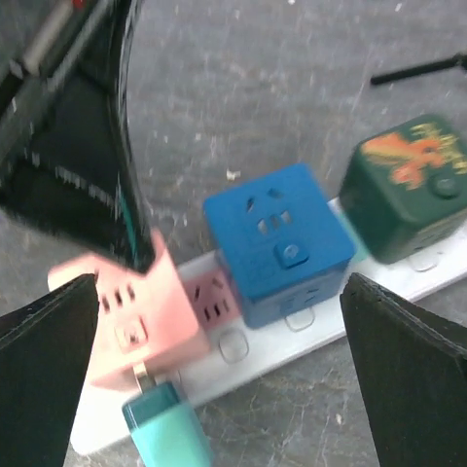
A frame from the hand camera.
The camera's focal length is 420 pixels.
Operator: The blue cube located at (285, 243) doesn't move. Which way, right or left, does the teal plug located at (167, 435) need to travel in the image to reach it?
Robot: right
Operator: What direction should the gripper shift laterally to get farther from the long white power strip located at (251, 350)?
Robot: left
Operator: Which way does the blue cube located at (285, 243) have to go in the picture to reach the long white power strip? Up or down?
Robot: down
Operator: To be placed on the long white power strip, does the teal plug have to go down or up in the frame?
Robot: up
